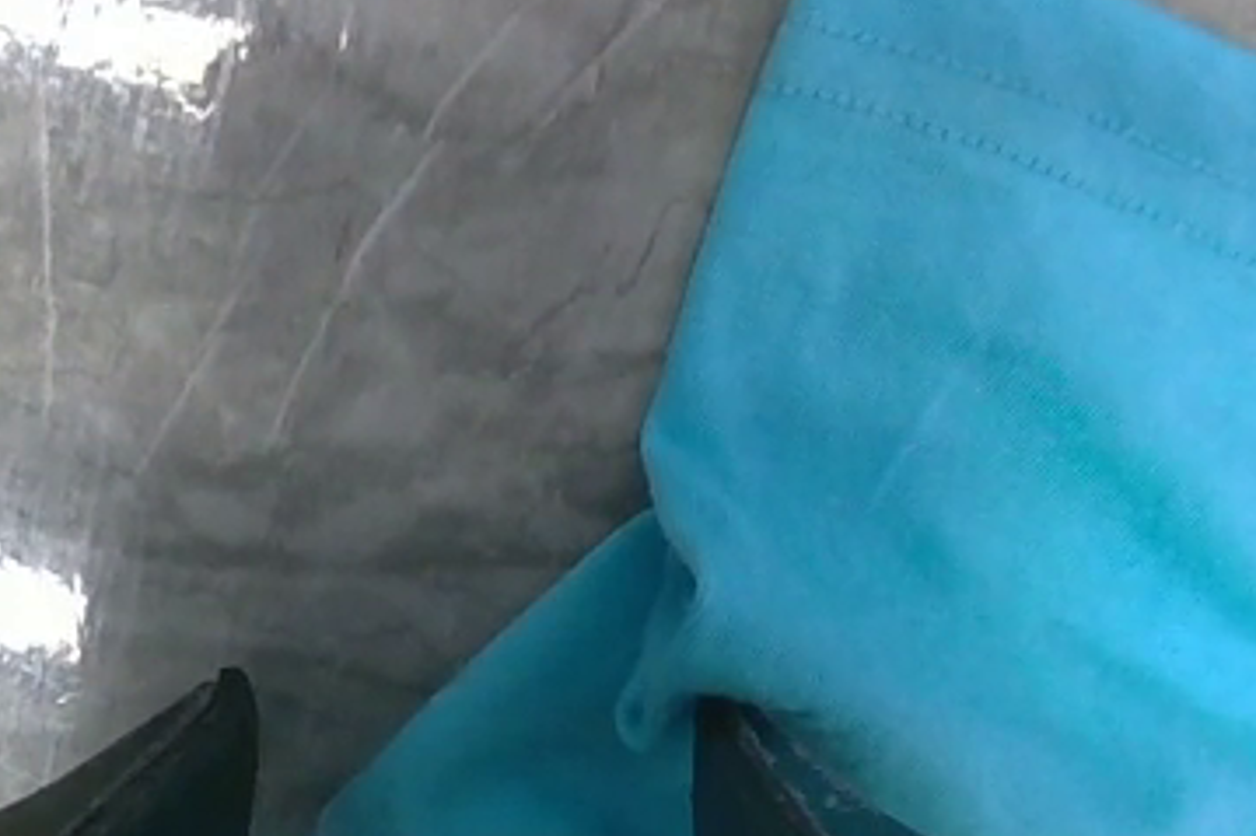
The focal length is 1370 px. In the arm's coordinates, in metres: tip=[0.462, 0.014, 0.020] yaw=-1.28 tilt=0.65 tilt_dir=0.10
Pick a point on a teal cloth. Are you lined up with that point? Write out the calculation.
Teal cloth: at (1145, 438)
Spot straight below the gripper: (467, 710)
Gap right in the picture: about 0.075 m
Gap up in the picture: about 0.030 m
Picture right, in the arm's axes = (cos(yaw), sin(yaw)) = (cos(-1.28), sin(-1.28)) = (0.287, -0.958)
Picture up, in the arm's axes = (-sin(yaw), cos(yaw)) = (0.958, 0.287)
Move = gap right * picture right + gap up * picture up = 0.075 * (0.287, -0.958) + 0.030 * (0.958, 0.287) = (0.050, -0.063) m
New position = tip + move = (0.462, 0.014) + (0.050, -0.063) = (0.512, -0.049) m
Length of the move = sqrt(0.050^2 + (-0.063)^2) = 0.080 m
Lined up (within 0.02 m)? 0.080 >= 0.02, so no
